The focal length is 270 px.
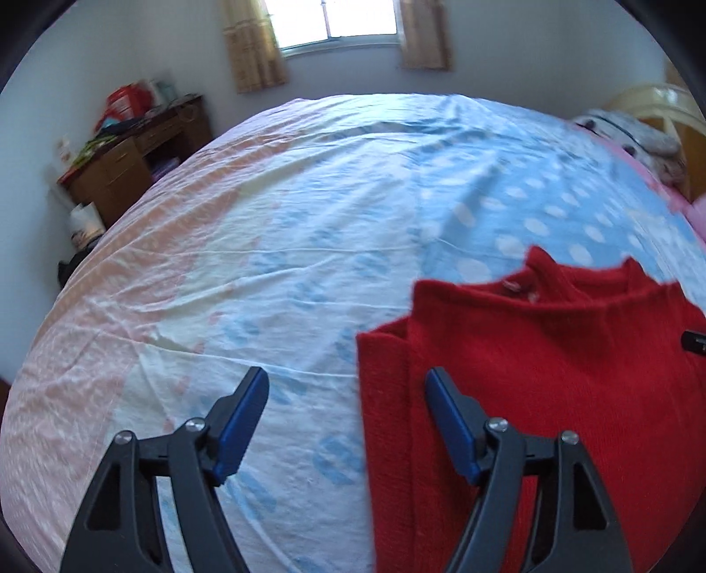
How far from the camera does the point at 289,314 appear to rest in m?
0.19

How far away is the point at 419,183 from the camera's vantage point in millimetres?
277

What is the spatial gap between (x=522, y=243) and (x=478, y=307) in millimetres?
123

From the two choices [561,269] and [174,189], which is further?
[174,189]

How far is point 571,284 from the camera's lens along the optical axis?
0.16 metres

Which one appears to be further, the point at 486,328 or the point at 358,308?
the point at 358,308

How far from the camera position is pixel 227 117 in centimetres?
163.9

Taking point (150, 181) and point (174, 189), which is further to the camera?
point (150, 181)

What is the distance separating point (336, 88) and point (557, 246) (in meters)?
1.92

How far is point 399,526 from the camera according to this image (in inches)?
3.23

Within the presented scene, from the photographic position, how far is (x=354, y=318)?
178 mm

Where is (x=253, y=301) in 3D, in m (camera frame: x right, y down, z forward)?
(-0.070, 0.001, 0.199)

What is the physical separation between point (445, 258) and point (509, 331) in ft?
0.27

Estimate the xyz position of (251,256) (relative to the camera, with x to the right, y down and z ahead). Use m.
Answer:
(-0.086, -0.040, 0.235)

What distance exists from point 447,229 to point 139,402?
286 millimetres

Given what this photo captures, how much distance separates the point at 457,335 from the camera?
0.435 ft

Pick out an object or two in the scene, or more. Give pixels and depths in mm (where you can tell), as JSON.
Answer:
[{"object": "small red knit sweater", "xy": [552, 375], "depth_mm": 115}, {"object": "wooden desk", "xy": [133, 154]}, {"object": "bed sheet", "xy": [309, 212], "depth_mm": 270}]

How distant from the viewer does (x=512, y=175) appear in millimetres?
289
